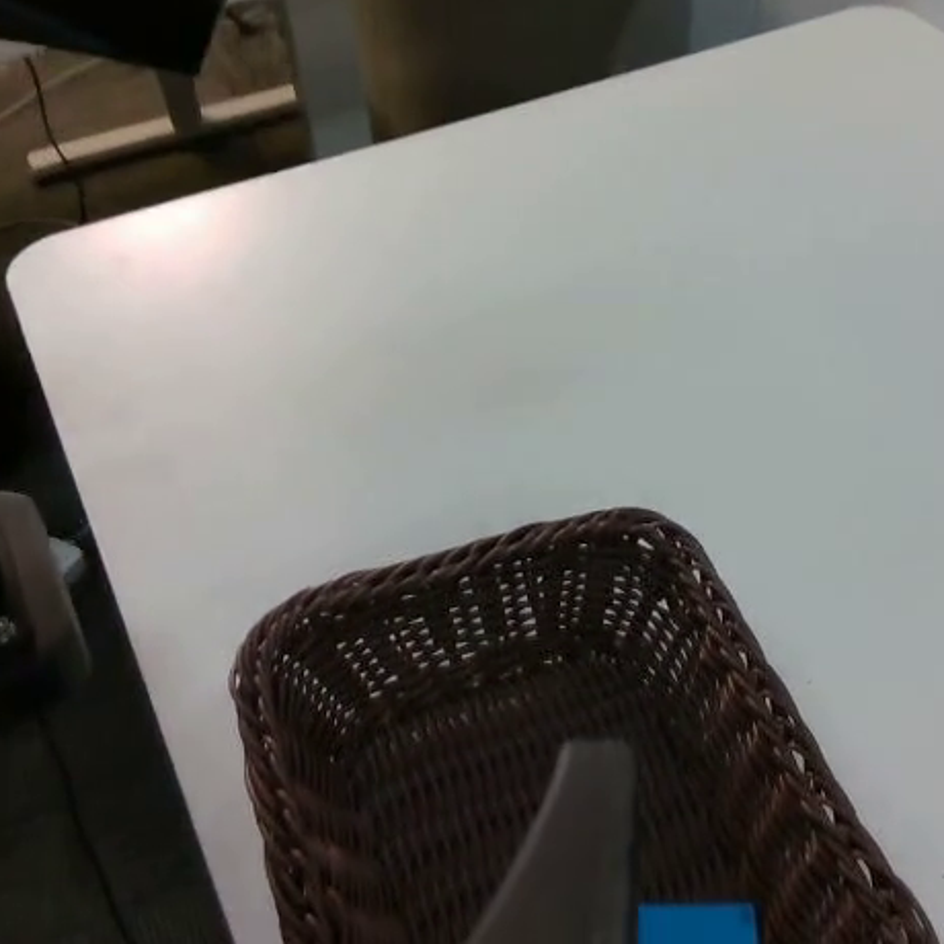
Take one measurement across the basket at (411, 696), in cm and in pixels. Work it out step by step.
Physical size ≈ 20.5 cm
Opposite edges: (241, 726), (805, 726)
Size in the image = 805 − 241 = 564 px
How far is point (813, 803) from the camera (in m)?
0.434
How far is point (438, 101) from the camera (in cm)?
161.6
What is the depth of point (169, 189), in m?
2.324
